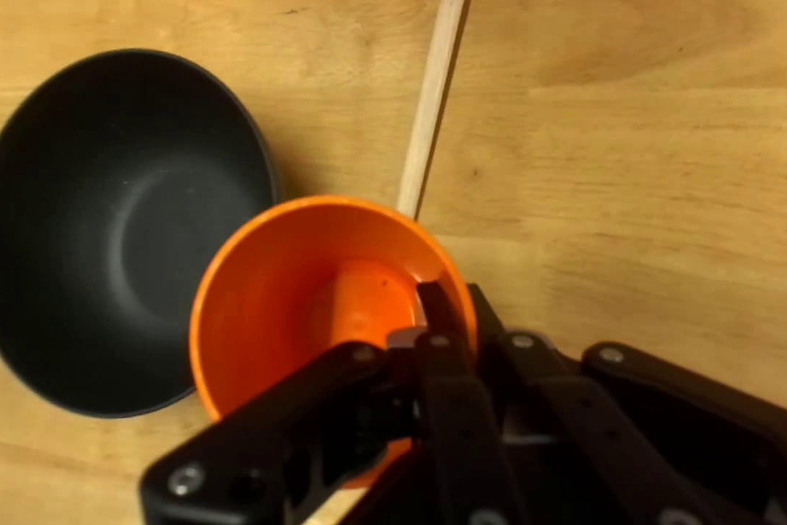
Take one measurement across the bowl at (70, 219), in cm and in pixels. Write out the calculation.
Physical span ≈ 16.8 cm
Edge pixels: (36, 391), (186, 60)
Span in the image = √((186 − 36)² + (391 − 60)²) = 363 px
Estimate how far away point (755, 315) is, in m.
0.227
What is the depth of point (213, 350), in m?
0.160
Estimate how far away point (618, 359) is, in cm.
11.8
